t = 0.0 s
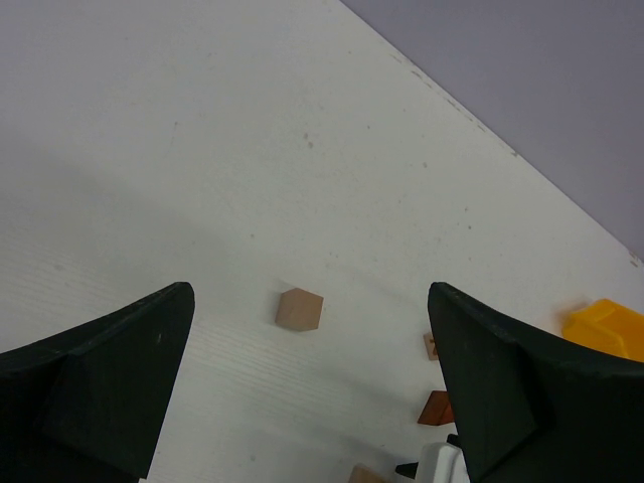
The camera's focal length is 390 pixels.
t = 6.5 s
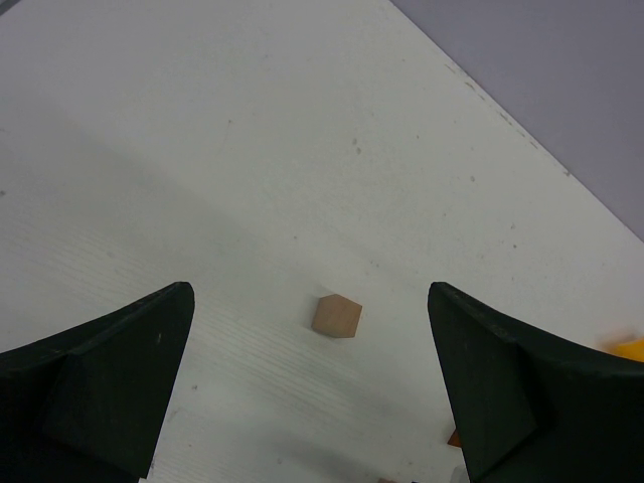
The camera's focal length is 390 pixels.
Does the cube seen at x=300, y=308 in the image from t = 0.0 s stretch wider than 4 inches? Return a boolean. false
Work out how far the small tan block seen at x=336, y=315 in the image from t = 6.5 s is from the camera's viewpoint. about 13.9 inches
